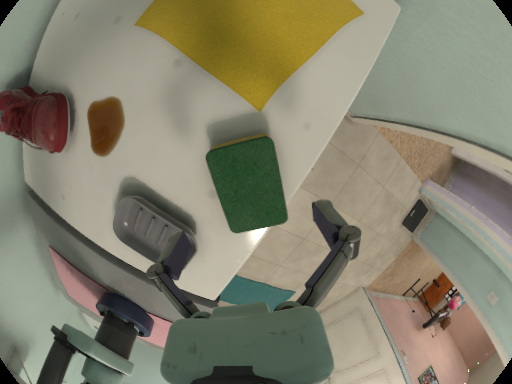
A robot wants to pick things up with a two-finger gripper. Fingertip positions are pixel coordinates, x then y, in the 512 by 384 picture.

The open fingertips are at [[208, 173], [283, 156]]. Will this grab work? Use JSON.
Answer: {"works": true}

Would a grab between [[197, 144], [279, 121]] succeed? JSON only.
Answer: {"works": false, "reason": "off_balance"}

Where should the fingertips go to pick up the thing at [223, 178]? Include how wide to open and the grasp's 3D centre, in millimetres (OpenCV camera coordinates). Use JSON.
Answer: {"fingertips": [[211, 190], [288, 172]], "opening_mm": 87, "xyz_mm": [-7, -11, 199]}

